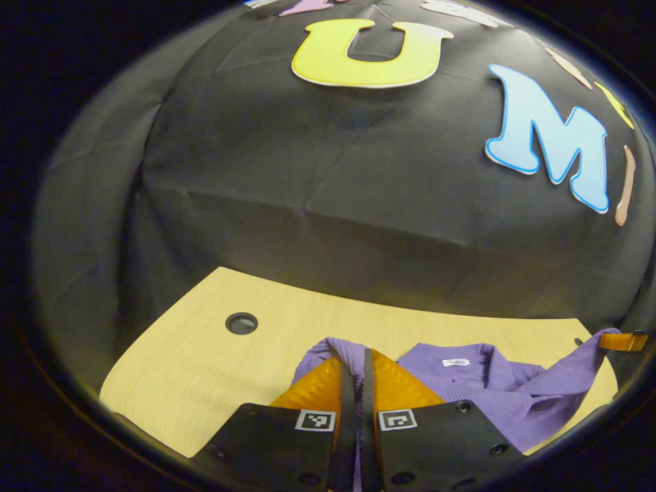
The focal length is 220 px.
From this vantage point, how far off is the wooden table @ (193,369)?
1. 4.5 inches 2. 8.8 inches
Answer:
2
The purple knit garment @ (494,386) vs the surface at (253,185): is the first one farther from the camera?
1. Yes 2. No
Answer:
2
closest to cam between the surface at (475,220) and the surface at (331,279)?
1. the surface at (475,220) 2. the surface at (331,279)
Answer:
1
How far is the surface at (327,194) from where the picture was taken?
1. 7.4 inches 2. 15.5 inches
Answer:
2
